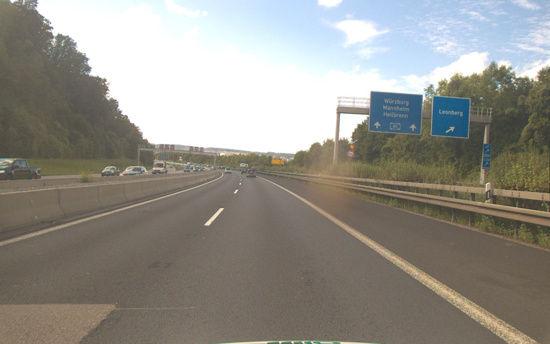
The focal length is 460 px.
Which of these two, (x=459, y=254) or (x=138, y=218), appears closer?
(x=459, y=254)

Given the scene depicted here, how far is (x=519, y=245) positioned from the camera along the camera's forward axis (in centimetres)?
1008

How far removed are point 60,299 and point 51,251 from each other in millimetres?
3482

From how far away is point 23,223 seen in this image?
460 inches

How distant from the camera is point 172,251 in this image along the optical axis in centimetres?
866

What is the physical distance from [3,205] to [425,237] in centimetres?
1010

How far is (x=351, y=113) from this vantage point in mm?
48346

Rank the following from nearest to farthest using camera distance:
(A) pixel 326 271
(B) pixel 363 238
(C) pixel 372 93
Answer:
(A) pixel 326 271 < (B) pixel 363 238 < (C) pixel 372 93

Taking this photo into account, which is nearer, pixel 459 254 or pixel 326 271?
pixel 326 271

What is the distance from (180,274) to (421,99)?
4510 centimetres

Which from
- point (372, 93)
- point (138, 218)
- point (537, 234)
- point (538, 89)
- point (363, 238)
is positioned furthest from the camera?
point (372, 93)

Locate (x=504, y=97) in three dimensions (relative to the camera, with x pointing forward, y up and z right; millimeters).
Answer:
(55658, 8191, 27070)

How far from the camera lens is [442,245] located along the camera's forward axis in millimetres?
9770

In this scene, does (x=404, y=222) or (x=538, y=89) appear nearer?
(x=404, y=222)

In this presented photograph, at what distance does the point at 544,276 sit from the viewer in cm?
702

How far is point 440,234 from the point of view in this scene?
11.6m

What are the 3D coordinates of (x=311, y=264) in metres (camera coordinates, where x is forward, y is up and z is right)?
(7.70, -1.50, 0.53)

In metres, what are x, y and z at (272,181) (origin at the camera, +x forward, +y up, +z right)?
(60.32, -1.50, -0.95)

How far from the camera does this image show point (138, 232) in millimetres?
11332

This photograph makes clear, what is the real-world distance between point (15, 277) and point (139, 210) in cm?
1114

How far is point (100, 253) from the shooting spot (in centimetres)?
833

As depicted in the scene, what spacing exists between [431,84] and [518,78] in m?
15.5

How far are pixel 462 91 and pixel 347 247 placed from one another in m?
54.4
